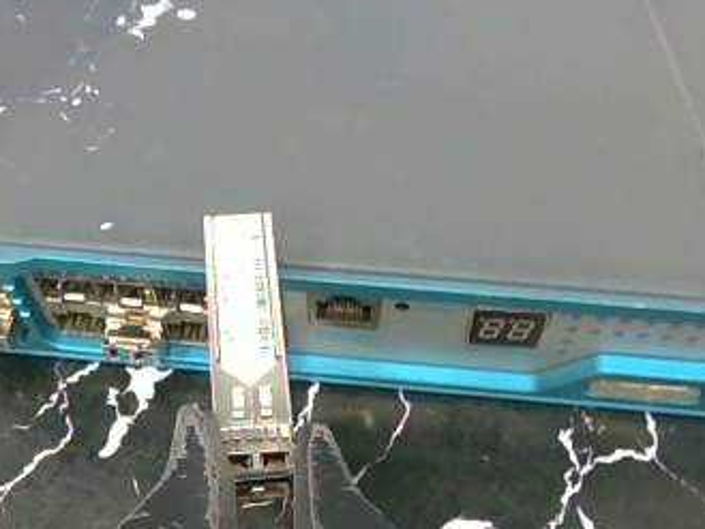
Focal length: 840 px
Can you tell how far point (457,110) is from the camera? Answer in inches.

8.0 inches

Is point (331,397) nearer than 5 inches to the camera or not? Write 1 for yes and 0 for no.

0

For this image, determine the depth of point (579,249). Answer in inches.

7.1 inches

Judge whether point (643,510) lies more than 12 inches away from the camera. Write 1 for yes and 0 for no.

0

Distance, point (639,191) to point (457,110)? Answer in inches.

1.8 inches

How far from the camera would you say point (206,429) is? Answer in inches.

5.3 inches

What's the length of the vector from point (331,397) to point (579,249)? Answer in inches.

2.7 inches

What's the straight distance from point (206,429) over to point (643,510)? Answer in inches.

4.4 inches

